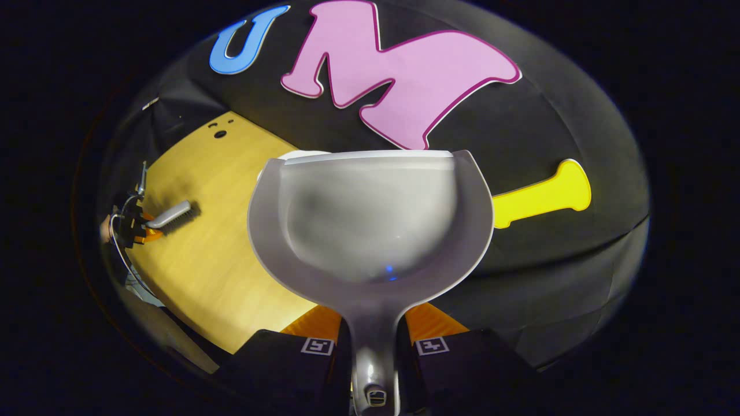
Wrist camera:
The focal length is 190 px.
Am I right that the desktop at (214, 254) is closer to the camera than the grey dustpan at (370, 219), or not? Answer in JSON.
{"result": false}

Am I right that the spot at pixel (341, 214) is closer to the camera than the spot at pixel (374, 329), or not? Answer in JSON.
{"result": false}

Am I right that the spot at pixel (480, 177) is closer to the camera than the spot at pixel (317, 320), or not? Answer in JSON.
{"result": false}

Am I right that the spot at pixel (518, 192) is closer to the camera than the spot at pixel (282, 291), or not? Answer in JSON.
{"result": true}

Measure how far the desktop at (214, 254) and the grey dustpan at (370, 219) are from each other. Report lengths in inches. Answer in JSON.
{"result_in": 17.5}

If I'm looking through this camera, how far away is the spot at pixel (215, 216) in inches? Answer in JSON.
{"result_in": 14.8}

